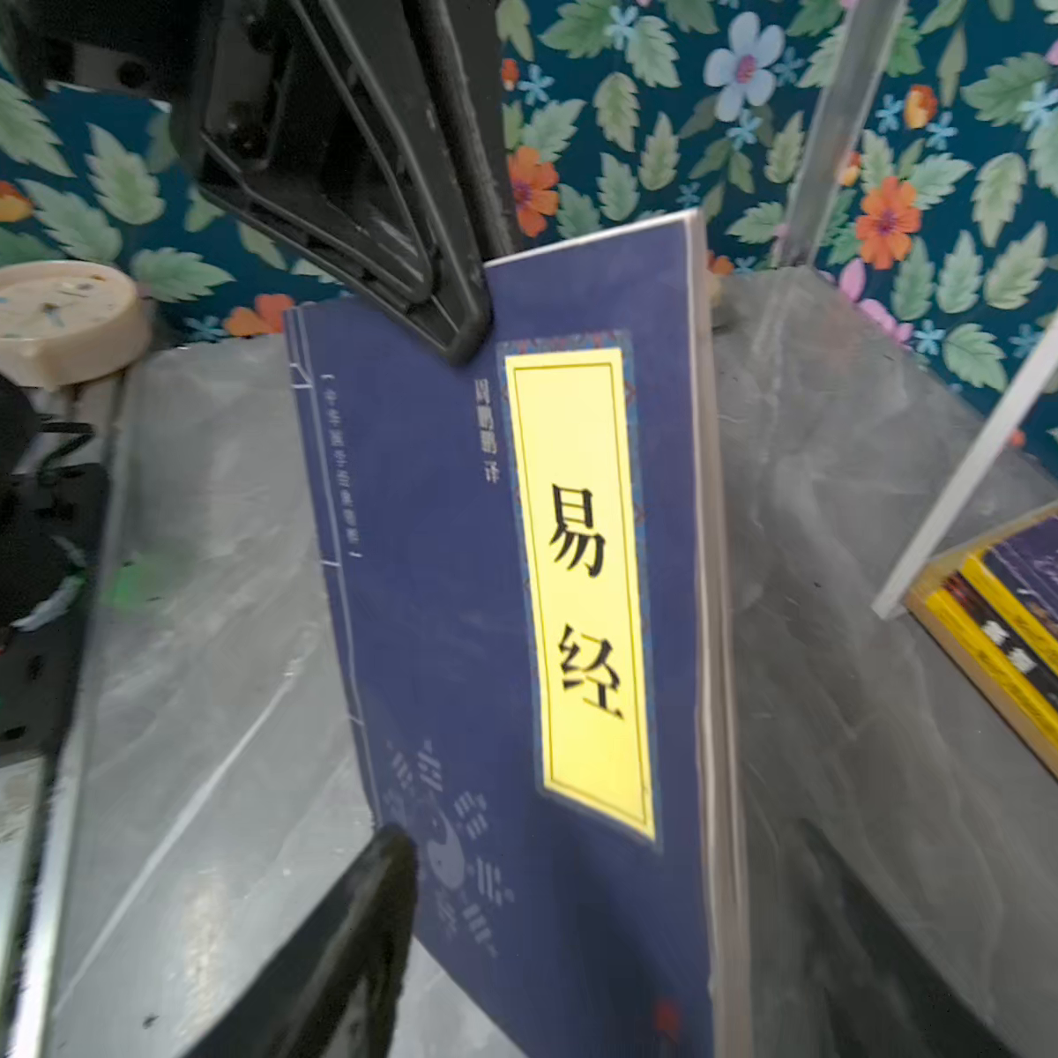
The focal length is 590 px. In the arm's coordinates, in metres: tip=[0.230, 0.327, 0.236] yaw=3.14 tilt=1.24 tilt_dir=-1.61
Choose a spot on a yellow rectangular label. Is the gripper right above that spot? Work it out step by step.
Yellow rectangular label: at (591, 609)
Spot straight below the gripper: (555, 940)
Offset right in the image ~ 0.001 m
Offset up in the image ~ 0.036 m
Image right, in the arm's axes = (cos(yaw), sin(yaw)) = (cos(3.14), sin(3.14)) = (-1.000, 0.002)
Image up, in the arm's axes = (-sin(yaw), cos(yaw)) = (-0.002, -1.000)
Move = offset right * image right + offset up * image up = 0.001 * (-1.000, 0.002) + 0.036 * (-0.002, -1.000) = (-0.001, -0.036) m
Target = tip + move = (0.230, 0.327) + (-0.001, -0.036) = (0.229, 0.291) m
Length of the move = sqrt((-0.001)**2 + (-0.036)**2) = 0.036 m
Lined up (within 0.02 m)? 0.036 >= 0.02, so no
